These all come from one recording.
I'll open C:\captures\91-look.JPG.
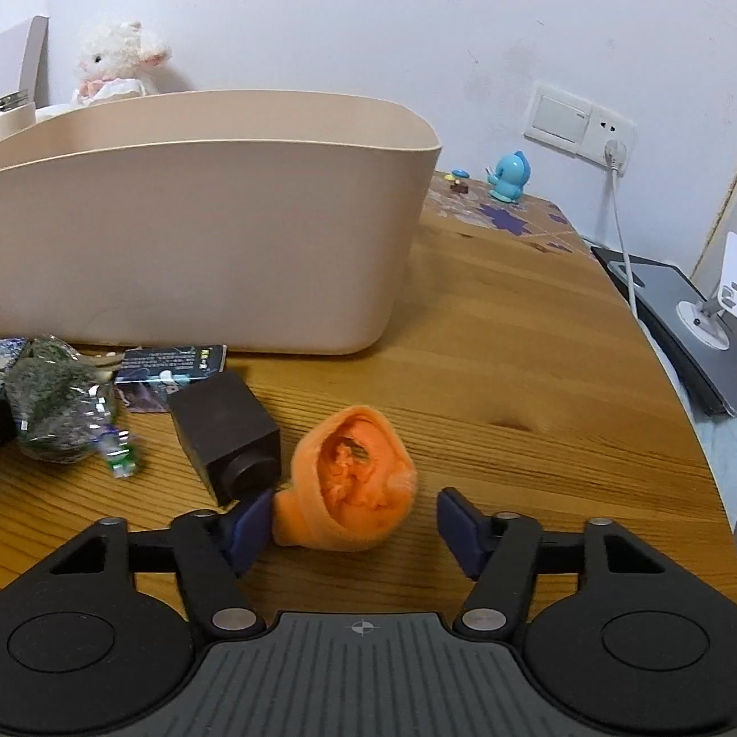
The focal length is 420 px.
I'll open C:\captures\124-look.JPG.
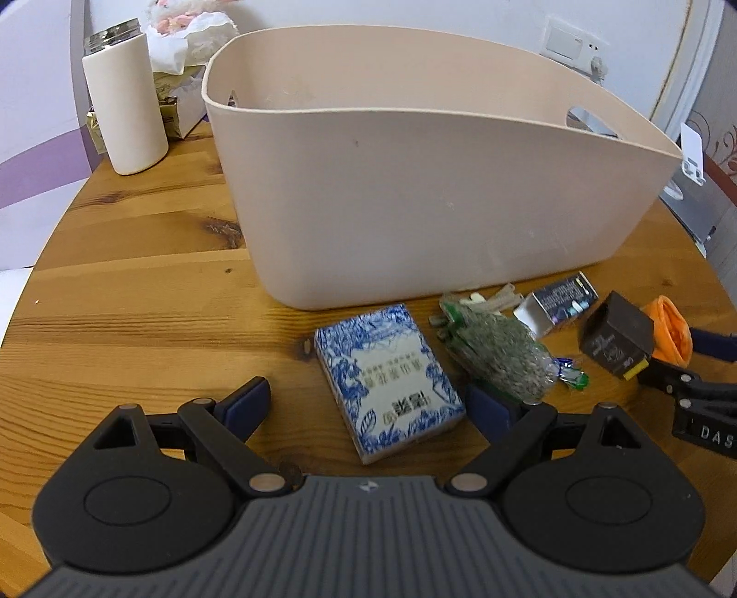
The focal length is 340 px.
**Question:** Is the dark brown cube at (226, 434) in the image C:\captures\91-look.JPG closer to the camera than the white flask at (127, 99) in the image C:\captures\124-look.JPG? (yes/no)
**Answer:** Yes

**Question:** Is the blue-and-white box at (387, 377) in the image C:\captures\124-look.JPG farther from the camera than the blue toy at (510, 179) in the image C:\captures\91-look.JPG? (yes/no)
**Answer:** No

